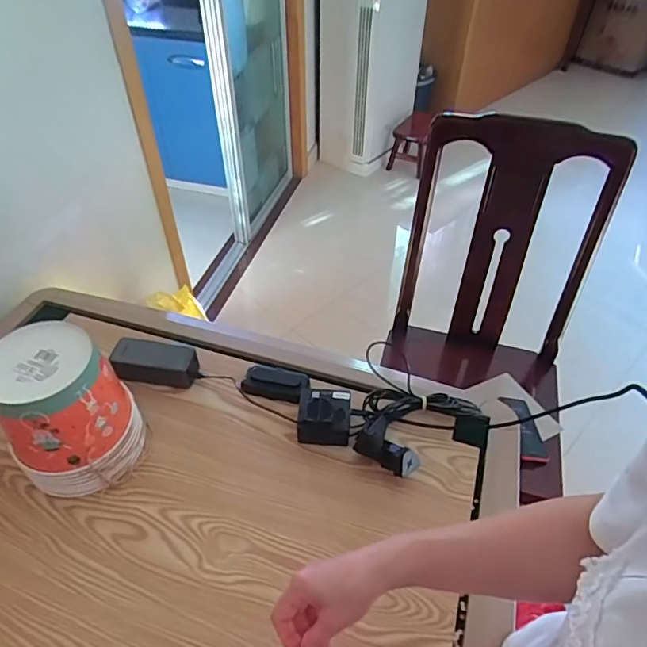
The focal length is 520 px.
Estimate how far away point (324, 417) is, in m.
0.743
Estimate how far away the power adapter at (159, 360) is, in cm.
83.3
